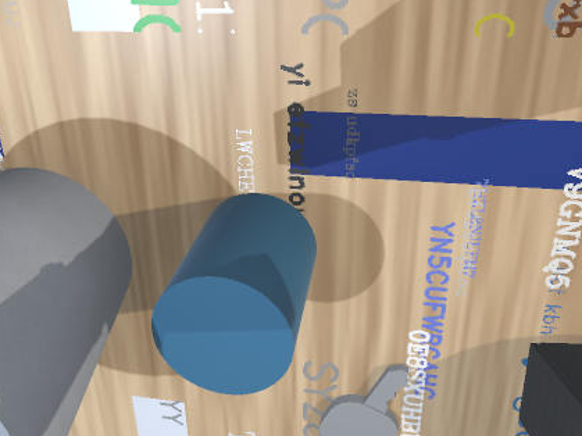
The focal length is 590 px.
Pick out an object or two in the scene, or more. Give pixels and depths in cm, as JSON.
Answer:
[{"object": "cup", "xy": [6, 279], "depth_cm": 12.6}, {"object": "key", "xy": [364, 418], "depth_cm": 19.4}, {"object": "cylinder", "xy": [238, 296], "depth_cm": 13.0}]

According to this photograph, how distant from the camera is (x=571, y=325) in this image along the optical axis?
16.8cm

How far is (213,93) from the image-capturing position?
0.153 meters

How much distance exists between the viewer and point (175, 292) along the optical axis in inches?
5.22

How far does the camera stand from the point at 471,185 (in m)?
0.153

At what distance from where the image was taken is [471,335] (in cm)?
17.6

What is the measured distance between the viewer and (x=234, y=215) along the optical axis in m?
0.154

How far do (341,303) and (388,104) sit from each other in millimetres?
63

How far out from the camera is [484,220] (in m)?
0.157

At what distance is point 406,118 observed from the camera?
0.148 m

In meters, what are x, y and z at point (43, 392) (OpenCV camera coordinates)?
(-0.051, 0.036, 0.123)

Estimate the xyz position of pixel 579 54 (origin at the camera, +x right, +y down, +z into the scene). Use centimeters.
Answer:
(6.6, -3.7, 13.4)
